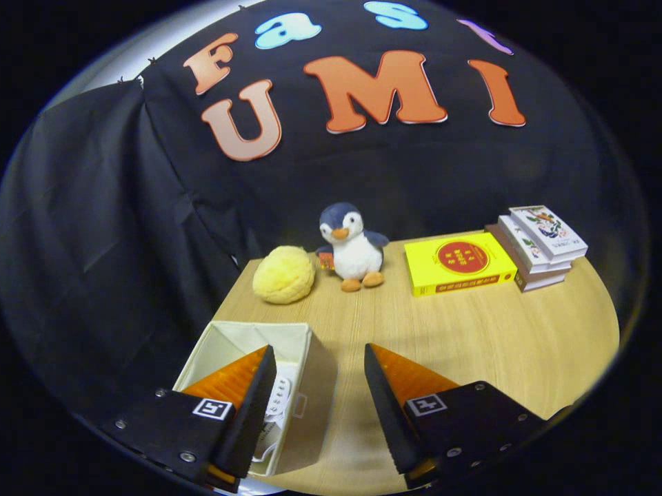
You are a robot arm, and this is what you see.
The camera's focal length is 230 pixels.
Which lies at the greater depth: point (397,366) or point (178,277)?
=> Point (178,277)
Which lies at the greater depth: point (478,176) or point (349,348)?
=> Point (478,176)
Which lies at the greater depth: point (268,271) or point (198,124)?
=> Point (198,124)
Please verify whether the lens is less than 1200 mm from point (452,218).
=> Yes
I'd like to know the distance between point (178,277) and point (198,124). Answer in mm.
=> 761 mm
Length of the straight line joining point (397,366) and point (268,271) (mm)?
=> 457 mm
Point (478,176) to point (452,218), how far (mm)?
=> 185 mm
